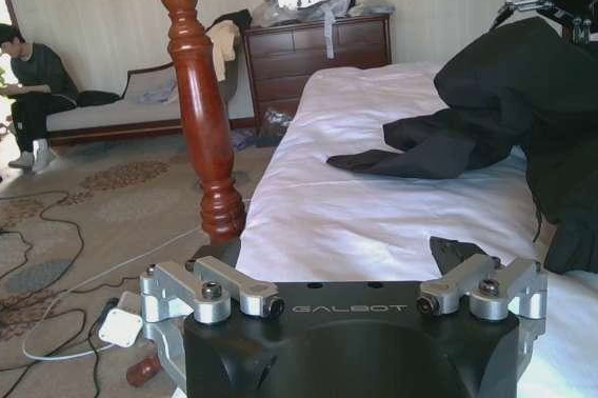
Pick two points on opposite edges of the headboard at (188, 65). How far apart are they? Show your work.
Physical size ~ 7.4 cm
Endpoints: (175, 68), (212, 61)
Size in pixels = sqrt((212 - 175)**2 + (68 - 61)**2) = 38 px
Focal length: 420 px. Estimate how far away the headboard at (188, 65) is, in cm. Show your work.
Depth = focal length * physical size / size in pixels = 420 * 7.4 / 38 = 81.8 cm
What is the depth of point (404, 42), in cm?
376.5
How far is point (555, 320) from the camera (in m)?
0.299
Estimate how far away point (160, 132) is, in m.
3.757
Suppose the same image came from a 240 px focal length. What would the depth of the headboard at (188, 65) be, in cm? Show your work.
Depth = focal length * physical size / size in pixels = 240 * 7.4 / 38 = 46.7 cm
